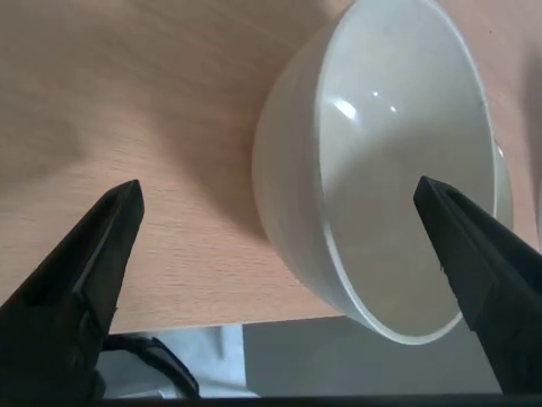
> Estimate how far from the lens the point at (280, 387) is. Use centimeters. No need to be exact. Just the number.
86
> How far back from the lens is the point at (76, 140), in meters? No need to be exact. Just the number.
0.12
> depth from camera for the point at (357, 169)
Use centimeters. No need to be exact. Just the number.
21
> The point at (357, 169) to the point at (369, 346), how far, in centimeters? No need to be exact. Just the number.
55
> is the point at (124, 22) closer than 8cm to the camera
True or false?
false
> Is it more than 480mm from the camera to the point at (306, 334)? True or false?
true
